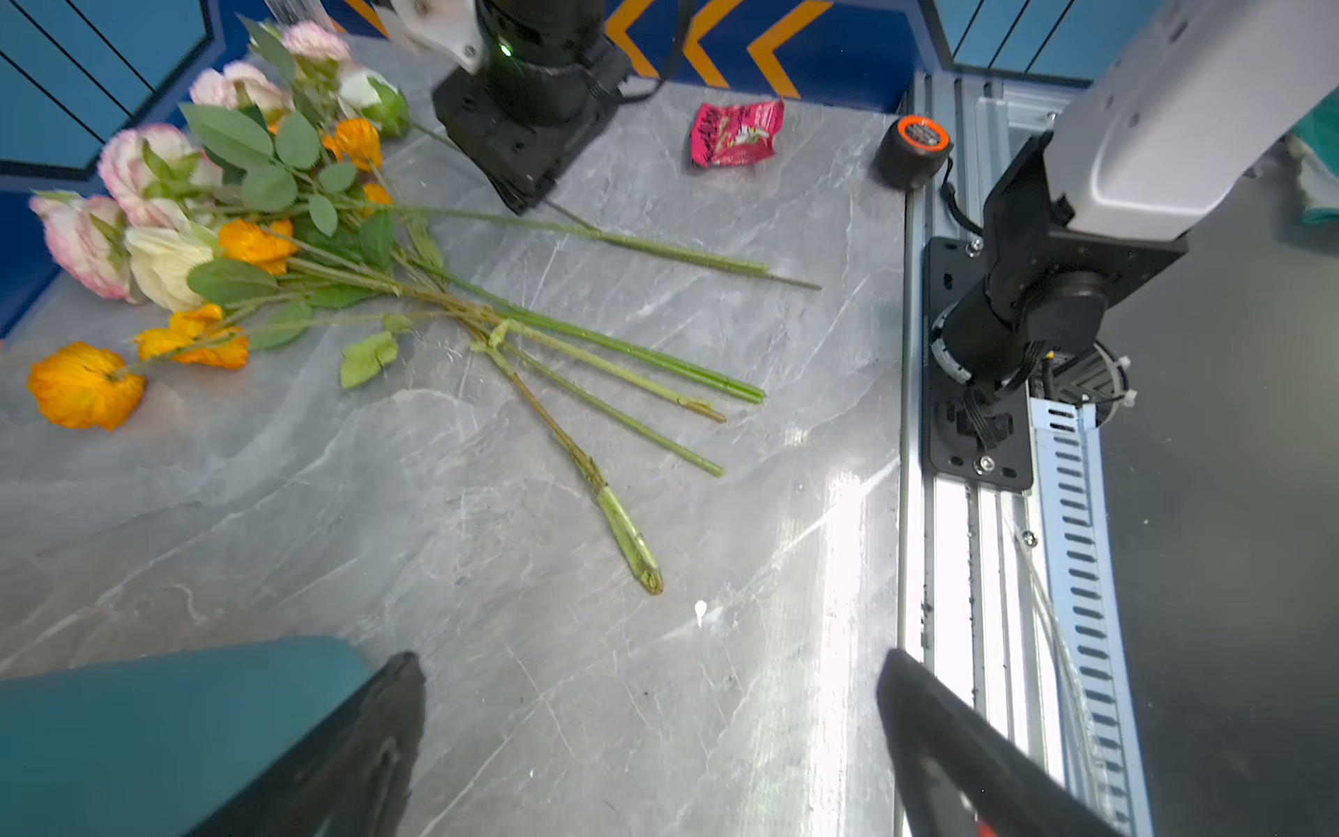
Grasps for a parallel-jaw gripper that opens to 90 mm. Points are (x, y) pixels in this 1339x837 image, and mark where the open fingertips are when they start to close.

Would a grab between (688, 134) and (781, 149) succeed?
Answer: Yes

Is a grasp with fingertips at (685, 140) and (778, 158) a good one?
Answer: Yes

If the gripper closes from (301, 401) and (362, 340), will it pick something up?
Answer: No

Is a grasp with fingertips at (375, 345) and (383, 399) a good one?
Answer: Yes

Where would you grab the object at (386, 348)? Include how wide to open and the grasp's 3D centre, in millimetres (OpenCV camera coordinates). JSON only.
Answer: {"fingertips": [[349, 402], [409, 342]], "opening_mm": 59, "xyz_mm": [-207, -27, 357]}

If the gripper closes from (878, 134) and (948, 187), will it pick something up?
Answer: Yes

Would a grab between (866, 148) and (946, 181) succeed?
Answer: Yes

